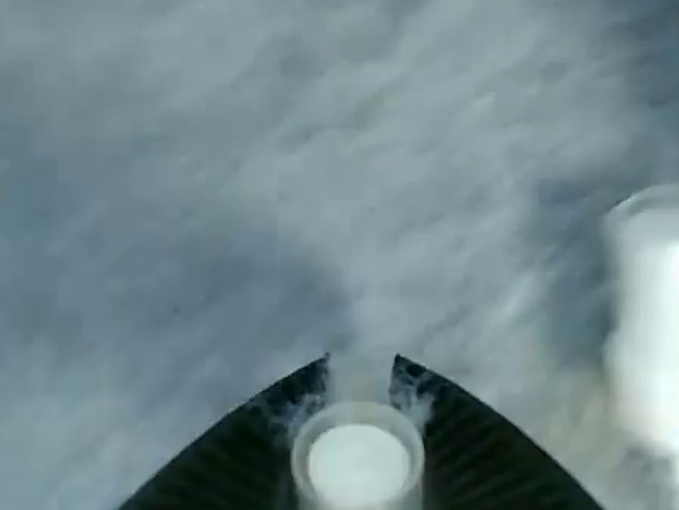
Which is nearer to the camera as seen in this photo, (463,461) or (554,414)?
(463,461)

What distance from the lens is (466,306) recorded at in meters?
0.131

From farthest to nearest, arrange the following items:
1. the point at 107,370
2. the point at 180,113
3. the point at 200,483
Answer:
the point at 107,370 → the point at 180,113 → the point at 200,483

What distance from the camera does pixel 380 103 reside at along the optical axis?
4.58 inches

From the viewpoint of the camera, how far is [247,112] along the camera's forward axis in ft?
0.387

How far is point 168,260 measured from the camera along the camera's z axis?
0.424 ft

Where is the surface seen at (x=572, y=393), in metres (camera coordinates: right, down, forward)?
(0.048, 0.028, 0.138)

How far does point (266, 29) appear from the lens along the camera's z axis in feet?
0.369

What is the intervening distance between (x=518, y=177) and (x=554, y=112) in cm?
1.2

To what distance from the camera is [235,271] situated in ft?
0.426

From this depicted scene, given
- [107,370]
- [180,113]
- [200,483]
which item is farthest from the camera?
[107,370]

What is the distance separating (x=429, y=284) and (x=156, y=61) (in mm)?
61

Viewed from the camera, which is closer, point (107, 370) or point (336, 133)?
point (336, 133)

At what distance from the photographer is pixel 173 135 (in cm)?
12.0

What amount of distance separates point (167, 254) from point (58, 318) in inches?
1.03

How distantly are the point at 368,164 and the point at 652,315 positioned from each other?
56 millimetres

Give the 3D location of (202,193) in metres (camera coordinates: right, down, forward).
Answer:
(-0.024, -0.011, 0.124)

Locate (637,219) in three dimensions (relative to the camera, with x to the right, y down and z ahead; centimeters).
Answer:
(5.2, -0.6, 11.8)

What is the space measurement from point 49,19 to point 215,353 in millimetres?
65

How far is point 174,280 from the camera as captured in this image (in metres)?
0.131

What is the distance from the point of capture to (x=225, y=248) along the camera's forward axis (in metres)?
0.128

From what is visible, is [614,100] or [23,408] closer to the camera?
[614,100]

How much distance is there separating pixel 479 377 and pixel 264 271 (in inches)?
1.90
